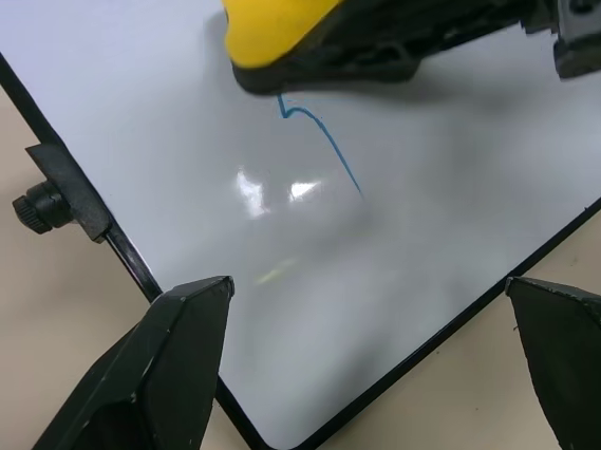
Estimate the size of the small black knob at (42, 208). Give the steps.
Real size: about 1.4 cm
Opposite edges: (19, 220), (63, 198)
Apparent size = sqrt((63 - 19)^2 + (220 - 198)^2) = 49 px
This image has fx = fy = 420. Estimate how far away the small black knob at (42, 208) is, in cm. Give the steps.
Distance = focal length * real size / apparent size = 420 * 1.4 / 49 = 12.0 cm
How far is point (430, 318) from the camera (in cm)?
16.2
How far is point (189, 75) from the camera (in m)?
0.14
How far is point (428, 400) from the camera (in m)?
0.16
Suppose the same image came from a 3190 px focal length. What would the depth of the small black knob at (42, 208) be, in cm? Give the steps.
Distance = focal length * real size / apparent size = 3190 * 1.4 / 49 = 91.1 cm
